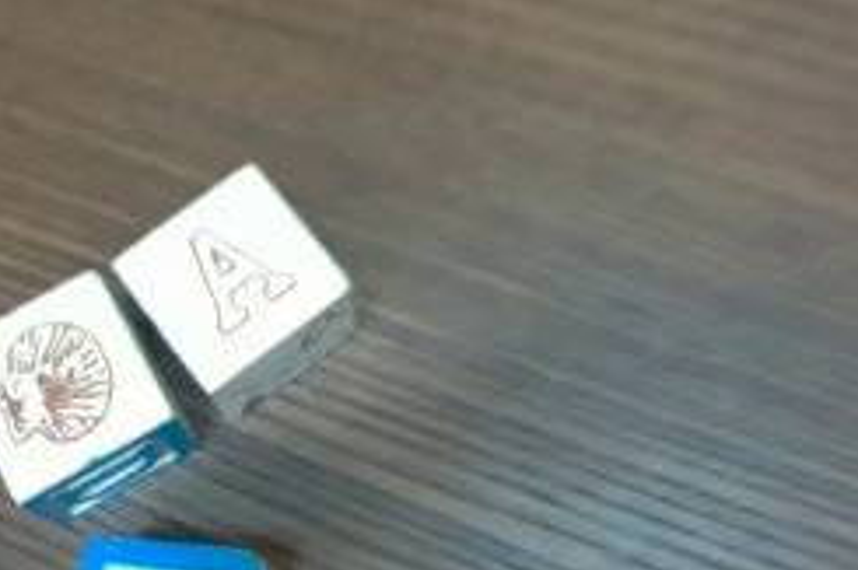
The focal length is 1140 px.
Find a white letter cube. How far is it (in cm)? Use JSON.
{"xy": [236, 281], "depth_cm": 19.4}
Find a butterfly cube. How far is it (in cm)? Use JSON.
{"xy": [82, 421], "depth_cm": 18.8}
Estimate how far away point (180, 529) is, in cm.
21.3
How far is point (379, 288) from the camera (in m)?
0.225
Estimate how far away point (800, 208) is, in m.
0.225
